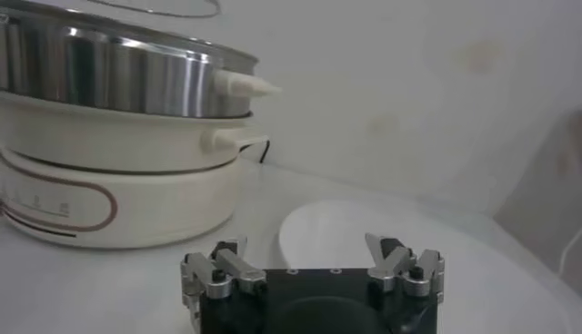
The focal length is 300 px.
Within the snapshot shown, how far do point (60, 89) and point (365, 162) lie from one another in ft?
1.858

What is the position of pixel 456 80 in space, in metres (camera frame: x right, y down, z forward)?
(0.327, -0.183, 0.606)

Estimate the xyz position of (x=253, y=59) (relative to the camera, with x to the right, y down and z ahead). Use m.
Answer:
(-0.049, -0.132, 0.356)

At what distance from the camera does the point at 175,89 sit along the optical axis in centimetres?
27.9

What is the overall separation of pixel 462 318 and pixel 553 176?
490mm

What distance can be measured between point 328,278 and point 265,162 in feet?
1.897

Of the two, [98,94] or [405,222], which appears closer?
[98,94]

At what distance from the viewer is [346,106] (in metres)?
0.659

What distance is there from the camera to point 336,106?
0.662m

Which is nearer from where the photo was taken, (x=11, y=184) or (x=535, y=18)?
(x=11, y=184)

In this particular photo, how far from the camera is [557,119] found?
1.946 ft

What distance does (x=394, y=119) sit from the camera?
0.649 metres

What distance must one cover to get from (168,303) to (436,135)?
1.949 ft

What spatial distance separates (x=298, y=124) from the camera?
2.252 ft

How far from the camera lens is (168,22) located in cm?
68.9

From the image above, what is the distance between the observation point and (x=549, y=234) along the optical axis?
575mm

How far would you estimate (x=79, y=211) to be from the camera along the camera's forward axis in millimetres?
287

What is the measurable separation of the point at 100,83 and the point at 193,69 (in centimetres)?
7.8

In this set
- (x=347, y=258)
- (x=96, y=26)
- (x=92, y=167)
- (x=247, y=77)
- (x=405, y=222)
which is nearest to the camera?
(x=96, y=26)

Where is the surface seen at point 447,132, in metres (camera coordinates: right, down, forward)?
(0.326, -0.082, 0.637)

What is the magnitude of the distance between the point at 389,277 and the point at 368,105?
1.795 feet

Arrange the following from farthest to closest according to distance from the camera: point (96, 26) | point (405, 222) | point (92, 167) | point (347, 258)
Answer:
point (405, 222) → point (347, 258) → point (92, 167) → point (96, 26)

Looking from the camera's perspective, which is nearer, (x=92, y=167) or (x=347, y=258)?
(x=92, y=167)
